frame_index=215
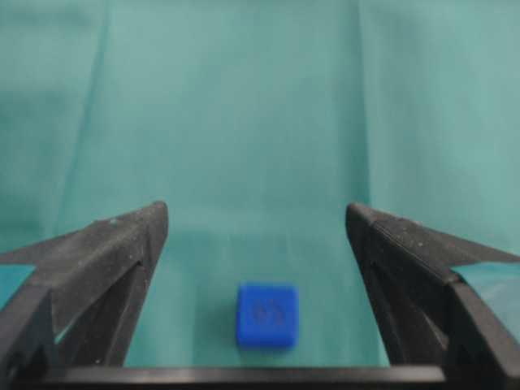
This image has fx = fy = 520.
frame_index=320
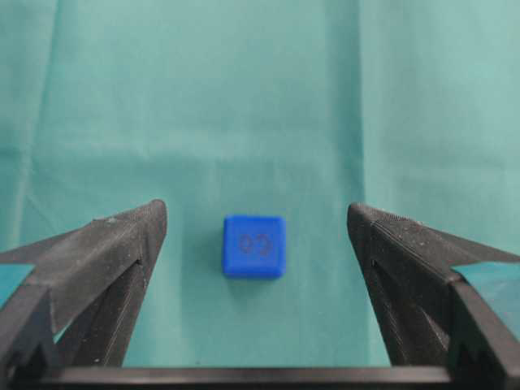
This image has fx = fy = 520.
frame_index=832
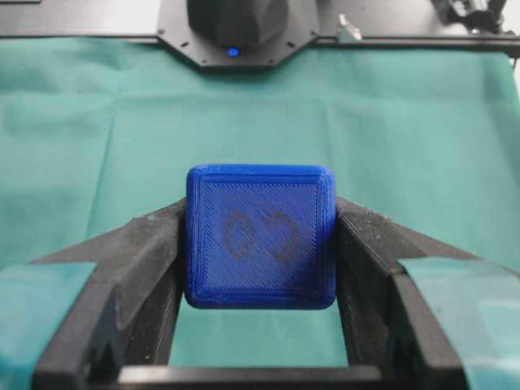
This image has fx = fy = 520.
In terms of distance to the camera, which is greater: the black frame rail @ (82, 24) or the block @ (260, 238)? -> the black frame rail
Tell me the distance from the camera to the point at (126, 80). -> 60.6 cm
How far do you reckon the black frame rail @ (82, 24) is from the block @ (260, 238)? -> 59.1 cm
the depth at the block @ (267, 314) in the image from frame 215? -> 32.1 cm
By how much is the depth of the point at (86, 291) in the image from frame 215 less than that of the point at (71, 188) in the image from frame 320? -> 26.4 cm
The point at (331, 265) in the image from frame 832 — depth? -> 15.7 cm
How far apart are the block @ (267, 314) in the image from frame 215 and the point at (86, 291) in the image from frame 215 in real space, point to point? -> 22.9 cm
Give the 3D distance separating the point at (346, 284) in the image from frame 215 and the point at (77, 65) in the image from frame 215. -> 29.0 cm
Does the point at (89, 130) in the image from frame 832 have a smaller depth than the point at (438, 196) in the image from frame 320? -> no
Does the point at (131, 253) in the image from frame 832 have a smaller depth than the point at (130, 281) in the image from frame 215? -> yes
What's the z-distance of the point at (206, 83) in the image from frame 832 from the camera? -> 60.2 cm
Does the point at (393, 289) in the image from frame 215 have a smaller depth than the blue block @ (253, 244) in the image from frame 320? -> yes
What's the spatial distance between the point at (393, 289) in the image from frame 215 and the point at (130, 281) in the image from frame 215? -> 7.0 cm
